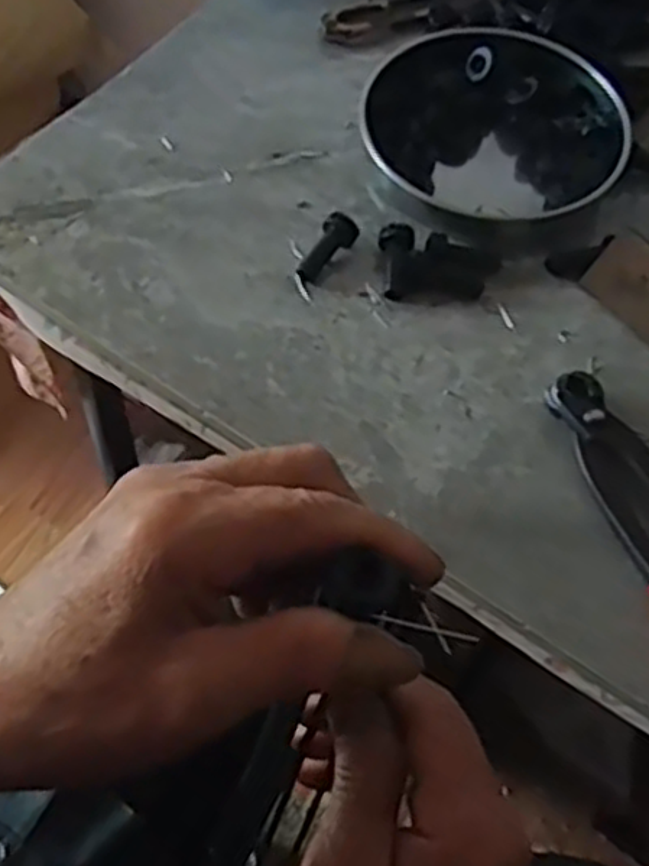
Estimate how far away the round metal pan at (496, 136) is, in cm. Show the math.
Opposite edges: (360, 134), (632, 134)
Actual size ~ 14.5 cm
Size in the image = 632 - 360 = 272 px
Focal length ~ 940 px
Distance = focal length * actual size / size in the image = 940 * 14.5 / 272 = 50.1 cm
